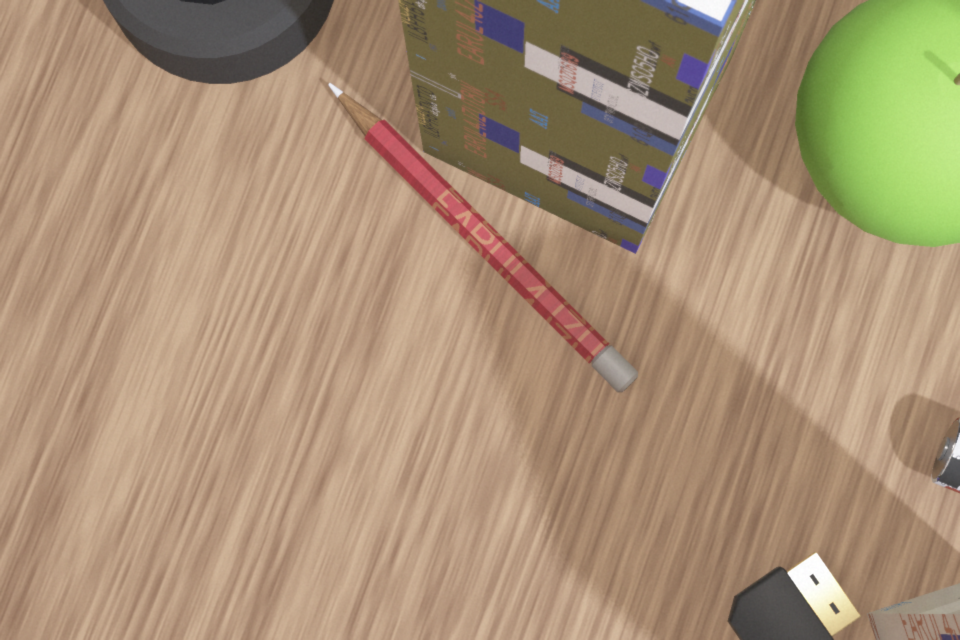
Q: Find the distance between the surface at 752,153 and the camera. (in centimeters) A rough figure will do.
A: 56 centimetres.
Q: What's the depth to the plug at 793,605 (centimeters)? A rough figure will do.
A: 53 centimetres.
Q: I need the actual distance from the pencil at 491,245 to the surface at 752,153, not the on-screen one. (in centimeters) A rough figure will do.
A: 9 centimetres.
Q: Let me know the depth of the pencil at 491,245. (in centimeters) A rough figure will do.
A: 55 centimetres.
